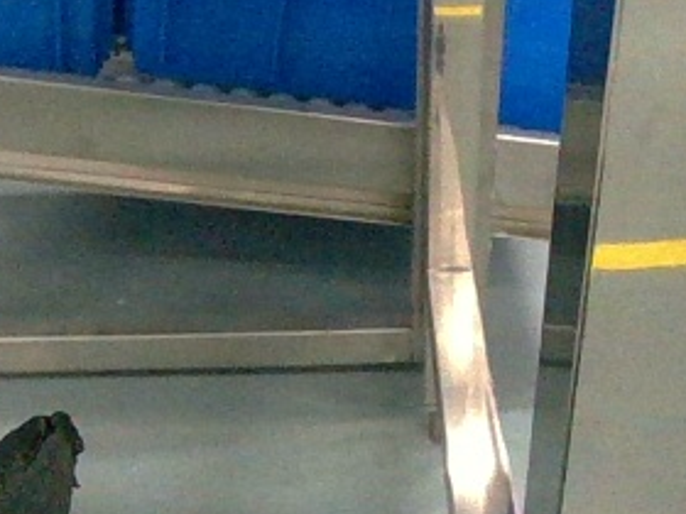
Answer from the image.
What is the distance between the camera and the point at (167, 113) (centimetres)? Roughly is fine. Tell me briefly.
The camera is 86 cm from the point at (167, 113).
Check whether the distance from the camera to the point at (640, 490) exceeds 20 cm.
yes
how far apart the point at (640, 490) and the point at (167, 113)
Use centimetres. Roughly is fine. Tell me briefly.
approx 67 cm
Compare the depth of the point at (346, 483) and the point at (657, 253); which is closer to the camera? Tell me briefly.
The point at (657, 253) is closer.
